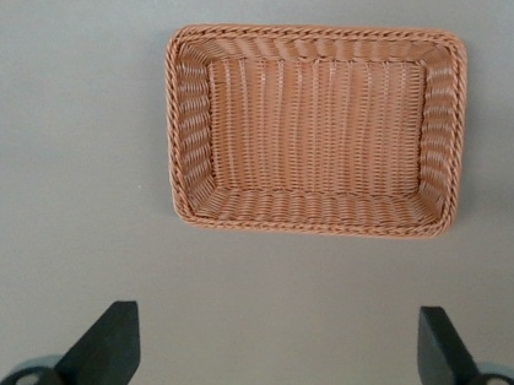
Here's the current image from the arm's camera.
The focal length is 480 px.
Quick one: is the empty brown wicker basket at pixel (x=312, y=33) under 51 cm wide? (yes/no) Yes.
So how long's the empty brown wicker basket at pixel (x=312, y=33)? Around 34.6 cm.
